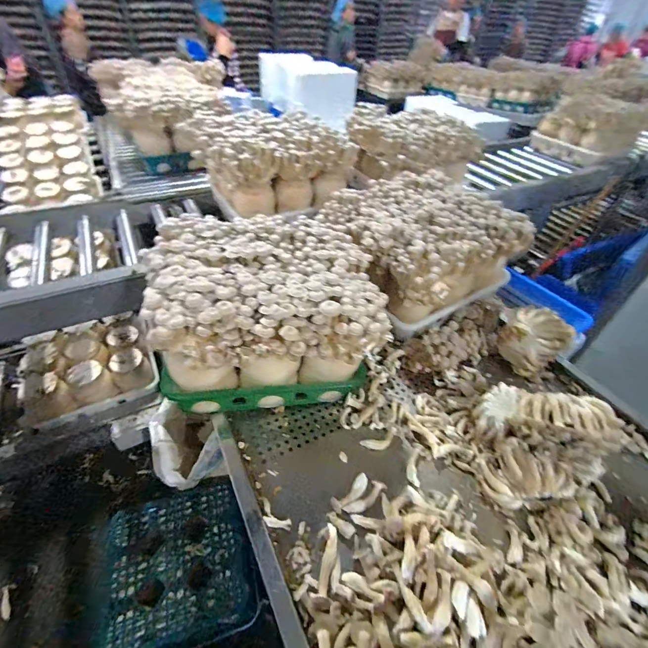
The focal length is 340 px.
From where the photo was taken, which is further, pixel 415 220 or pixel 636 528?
pixel 415 220

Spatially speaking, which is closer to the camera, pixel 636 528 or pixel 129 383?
pixel 636 528

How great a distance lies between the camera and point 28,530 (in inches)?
54.43

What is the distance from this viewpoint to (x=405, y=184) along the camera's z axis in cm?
113.8

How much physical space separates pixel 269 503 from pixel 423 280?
0.60 m

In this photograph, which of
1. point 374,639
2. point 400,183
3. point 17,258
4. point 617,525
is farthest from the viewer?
point 17,258

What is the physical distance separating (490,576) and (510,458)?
0.20 meters

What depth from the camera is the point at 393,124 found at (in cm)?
136.3

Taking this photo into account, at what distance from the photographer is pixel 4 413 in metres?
1.34

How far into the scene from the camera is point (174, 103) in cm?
156.0

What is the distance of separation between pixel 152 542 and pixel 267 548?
2.745 ft

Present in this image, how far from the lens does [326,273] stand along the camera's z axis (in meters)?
0.74

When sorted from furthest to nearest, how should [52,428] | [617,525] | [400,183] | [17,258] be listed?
1. [17,258]
2. [52,428]
3. [400,183]
4. [617,525]

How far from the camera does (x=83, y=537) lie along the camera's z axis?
1332 millimetres

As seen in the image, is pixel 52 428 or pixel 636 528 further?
pixel 52 428

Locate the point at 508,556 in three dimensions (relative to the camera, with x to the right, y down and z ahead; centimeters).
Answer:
(32.9, 41.3, 60.5)

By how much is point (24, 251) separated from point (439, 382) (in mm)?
1952

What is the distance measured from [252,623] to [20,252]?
6.096 feet

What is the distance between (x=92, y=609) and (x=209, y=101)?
6.773 ft

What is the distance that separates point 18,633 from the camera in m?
1.18

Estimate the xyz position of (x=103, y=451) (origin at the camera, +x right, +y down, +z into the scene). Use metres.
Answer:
(-0.952, 0.551, 1.465)

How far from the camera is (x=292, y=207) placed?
1.21 m

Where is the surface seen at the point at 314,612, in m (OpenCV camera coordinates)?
(-0.015, 0.446, 0.526)
